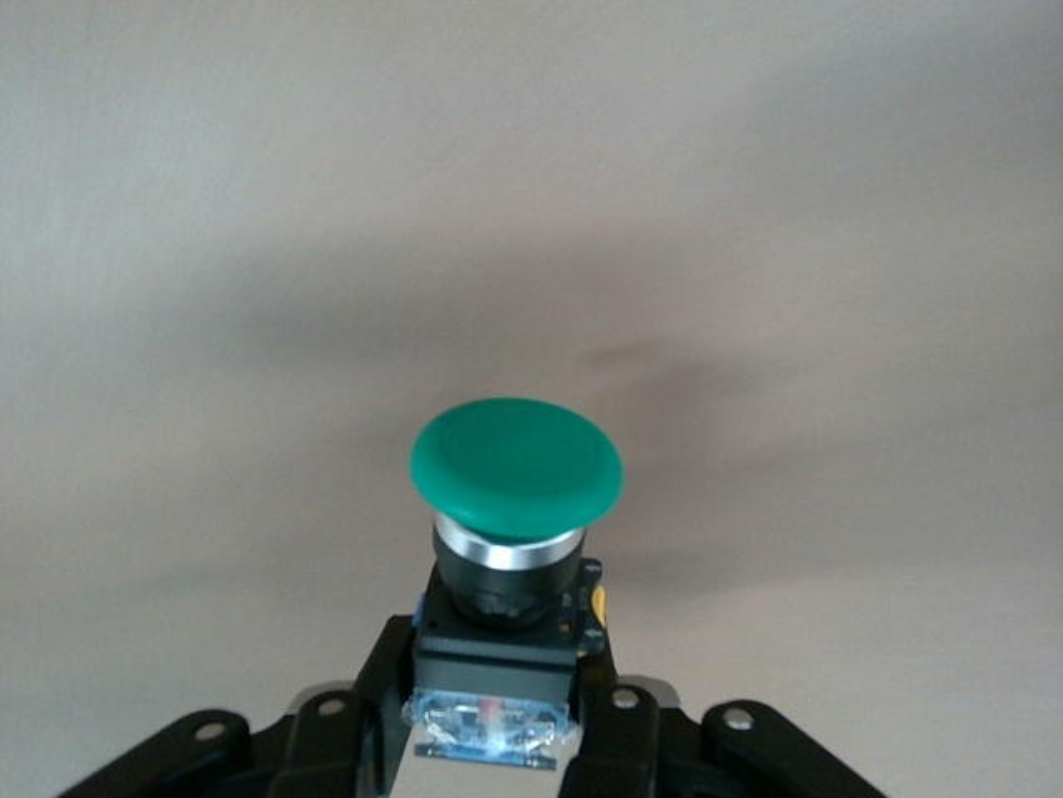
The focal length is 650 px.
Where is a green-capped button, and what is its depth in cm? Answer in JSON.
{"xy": [519, 469], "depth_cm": 11.9}
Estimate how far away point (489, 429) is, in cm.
12.8
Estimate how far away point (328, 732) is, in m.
0.107
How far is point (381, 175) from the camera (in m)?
0.151
